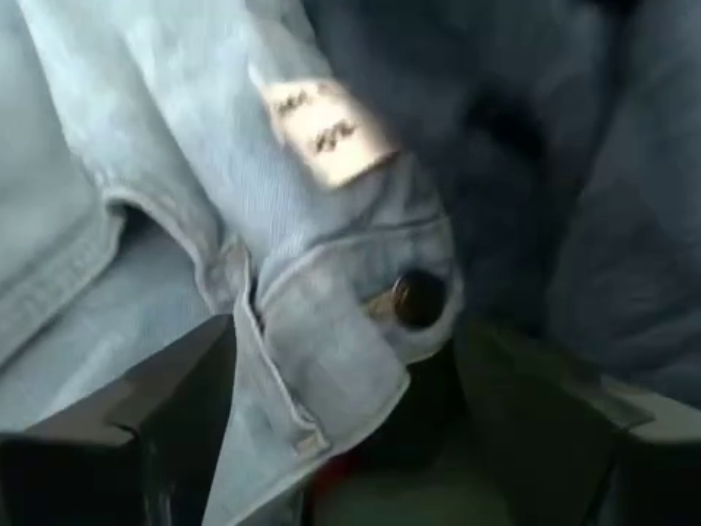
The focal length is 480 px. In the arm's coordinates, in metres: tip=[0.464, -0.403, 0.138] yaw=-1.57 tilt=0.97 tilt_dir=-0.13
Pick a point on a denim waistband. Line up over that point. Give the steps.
Denim waistband: at (319, 292)
Going straight down, the gripper lands at: (348, 345)
Error right in the picture ≈ -0.008 m
Error up in the picture ≈ 0.010 m
Picture right, in the arm's axes = (cos(yaw), sin(yaw)) = (cos(-1.57), sin(-1.57)) = (0.001, -1.000)
Picture up, in the arm's axes = (-sin(yaw), cos(yaw)) = (1.000, 0.001)
Move = error right × picture right + error up × picture up = -0.008 × (0.001, -1.000) + 0.010 × (1.000, 0.001) = (0.010, 0.008) m
Target = tip + move = (0.464, -0.403) + (0.010, 0.008) = (0.474, -0.395) m
Length of the move = √(0.010² + 0.008²) = 0.013 m
Lined up before the move (within 0.02 m)? 0.013 < 0.02, so yes
